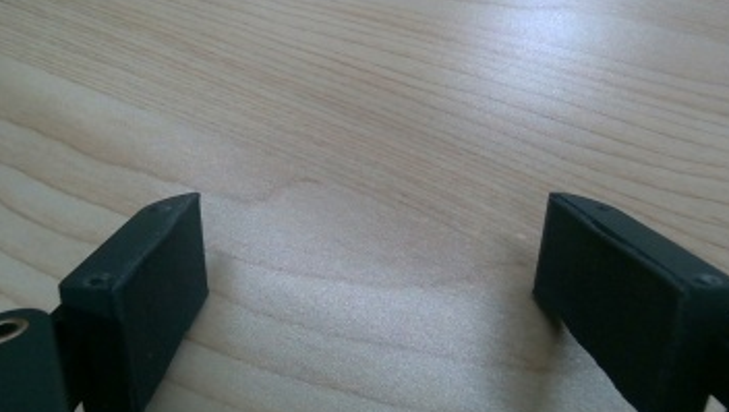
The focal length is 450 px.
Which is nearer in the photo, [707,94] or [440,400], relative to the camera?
[440,400]

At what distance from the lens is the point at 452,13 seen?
0.488 feet

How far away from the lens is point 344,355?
0.10 meters

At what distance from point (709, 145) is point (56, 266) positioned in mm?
174

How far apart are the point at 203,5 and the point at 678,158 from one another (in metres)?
0.15

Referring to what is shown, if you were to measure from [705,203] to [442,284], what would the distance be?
0.241 ft

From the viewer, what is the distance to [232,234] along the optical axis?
0.11 m

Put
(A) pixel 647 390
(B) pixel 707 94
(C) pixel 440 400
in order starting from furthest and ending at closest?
(B) pixel 707 94
(C) pixel 440 400
(A) pixel 647 390

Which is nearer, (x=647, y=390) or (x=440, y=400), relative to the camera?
(x=647, y=390)

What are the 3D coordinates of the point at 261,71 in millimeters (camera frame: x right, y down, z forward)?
(-31, -41, 134)

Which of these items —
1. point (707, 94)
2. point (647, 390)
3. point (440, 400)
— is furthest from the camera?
point (707, 94)

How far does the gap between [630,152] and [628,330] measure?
0.07 metres

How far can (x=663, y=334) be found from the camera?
6.6cm

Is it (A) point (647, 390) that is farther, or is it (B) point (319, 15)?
(B) point (319, 15)

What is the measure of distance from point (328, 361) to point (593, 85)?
0.362ft

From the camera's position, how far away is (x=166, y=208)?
8.1 centimetres

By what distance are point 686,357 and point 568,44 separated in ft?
0.36

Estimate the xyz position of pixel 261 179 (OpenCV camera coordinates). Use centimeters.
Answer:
(-2.7, -0.7, 11.8)

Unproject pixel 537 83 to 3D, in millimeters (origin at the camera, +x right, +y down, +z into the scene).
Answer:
(52, -37, 137)

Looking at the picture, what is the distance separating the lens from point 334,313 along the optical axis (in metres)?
0.10

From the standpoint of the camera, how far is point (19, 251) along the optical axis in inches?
4.13

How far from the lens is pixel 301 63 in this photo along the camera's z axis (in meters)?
0.14

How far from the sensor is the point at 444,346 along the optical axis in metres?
0.10
